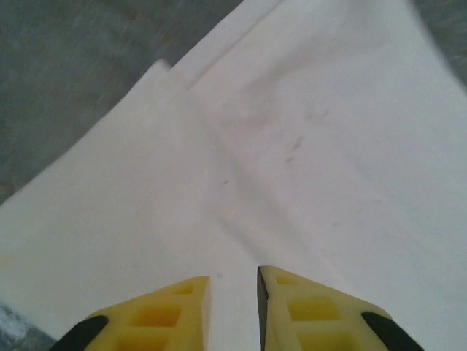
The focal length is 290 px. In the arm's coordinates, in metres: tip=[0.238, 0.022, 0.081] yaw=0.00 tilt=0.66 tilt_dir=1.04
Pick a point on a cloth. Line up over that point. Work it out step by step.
Cloth: at (307, 156)
Spot straight below the gripper: (185, 249)
Offset right in the picture ≈ 0.087 m
Offset up in the picture ≈ 0.059 m
Picture right, in the arm's axes = (cos(yaw), sin(yaw)) = (cos(0.00), sin(0.00)) = (1.000, 0.000)
Picture up, in the arm's axes = (-sin(yaw), cos(yaw)) = (0.000, 1.000)
Move = offset right * picture right + offset up * picture up = 0.087 * (1.000, 0.000) + 0.059 * (0.000, 1.000) = (0.087, 0.059) m
Goal = tip + move = (0.238, 0.022) + (0.087, 0.059) = (0.325, 0.081) m
Distance to move = sqrt(0.087^2 + 0.059^2) = 0.105 m
Lined up before moving (within 0.02 m)? 0.105 >= 0.02, so no
